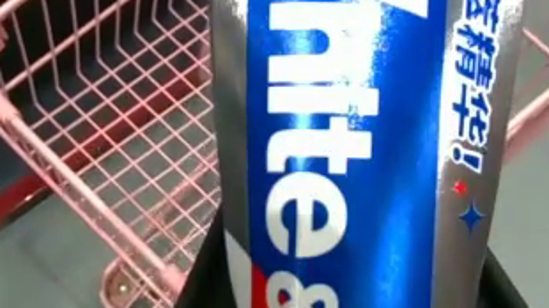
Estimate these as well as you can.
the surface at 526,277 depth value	117 centimeters.
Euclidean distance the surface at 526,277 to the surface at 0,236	104 centimeters.
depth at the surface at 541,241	120 centimeters.
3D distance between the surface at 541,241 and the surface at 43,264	101 centimeters.
